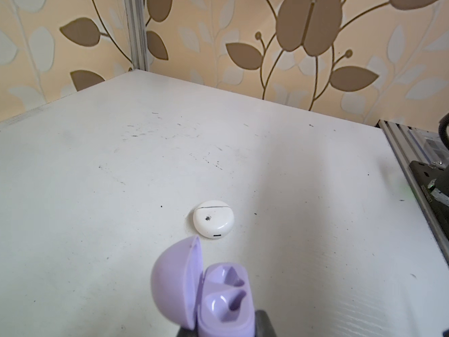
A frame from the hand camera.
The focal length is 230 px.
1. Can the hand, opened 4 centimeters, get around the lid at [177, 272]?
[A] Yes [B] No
A
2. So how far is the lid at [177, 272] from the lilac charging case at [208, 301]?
1.5 centimeters
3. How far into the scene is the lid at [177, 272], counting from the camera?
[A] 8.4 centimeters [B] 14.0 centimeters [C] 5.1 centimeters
A
